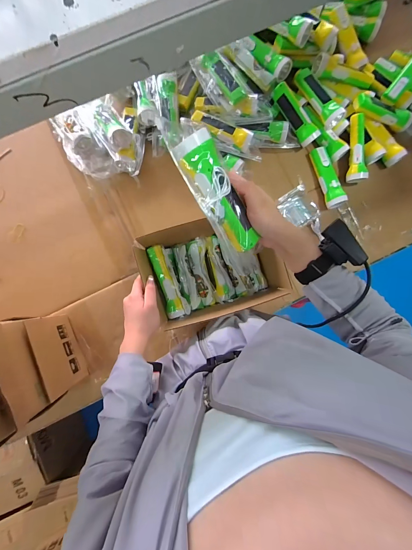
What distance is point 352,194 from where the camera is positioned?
2.573 ft

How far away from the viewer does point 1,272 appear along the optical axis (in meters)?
0.675

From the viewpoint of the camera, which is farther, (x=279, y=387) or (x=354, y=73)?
(x=354, y=73)

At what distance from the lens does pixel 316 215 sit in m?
0.713

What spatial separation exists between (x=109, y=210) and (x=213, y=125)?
1.158 feet

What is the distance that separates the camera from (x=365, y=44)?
741 millimetres

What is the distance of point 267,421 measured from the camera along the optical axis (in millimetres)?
239

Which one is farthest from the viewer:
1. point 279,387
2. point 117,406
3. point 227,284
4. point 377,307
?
point 227,284

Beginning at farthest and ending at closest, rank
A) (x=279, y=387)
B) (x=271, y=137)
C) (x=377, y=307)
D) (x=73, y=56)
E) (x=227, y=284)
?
(x=271, y=137)
(x=227, y=284)
(x=377, y=307)
(x=279, y=387)
(x=73, y=56)

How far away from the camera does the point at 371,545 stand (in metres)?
0.151

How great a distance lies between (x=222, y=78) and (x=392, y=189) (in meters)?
0.554

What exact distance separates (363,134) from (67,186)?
0.795 meters

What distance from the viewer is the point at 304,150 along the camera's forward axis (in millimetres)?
722

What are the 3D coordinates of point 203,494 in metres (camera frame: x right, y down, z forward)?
(-0.002, 0.180, 0.209)

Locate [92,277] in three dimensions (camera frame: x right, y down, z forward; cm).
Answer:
(-32.0, 0.8, 71.7)

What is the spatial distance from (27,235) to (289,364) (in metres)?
0.735

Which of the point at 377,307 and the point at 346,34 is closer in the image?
the point at 377,307

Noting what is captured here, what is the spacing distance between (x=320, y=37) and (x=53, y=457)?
5.639 ft

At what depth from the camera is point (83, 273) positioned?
2.344ft

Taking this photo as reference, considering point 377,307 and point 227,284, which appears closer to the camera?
point 377,307

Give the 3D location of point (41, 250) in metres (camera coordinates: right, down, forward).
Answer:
(-0.443, -0.067, 0.690)

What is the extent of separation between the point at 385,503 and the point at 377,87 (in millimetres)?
933

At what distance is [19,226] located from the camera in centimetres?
69.3
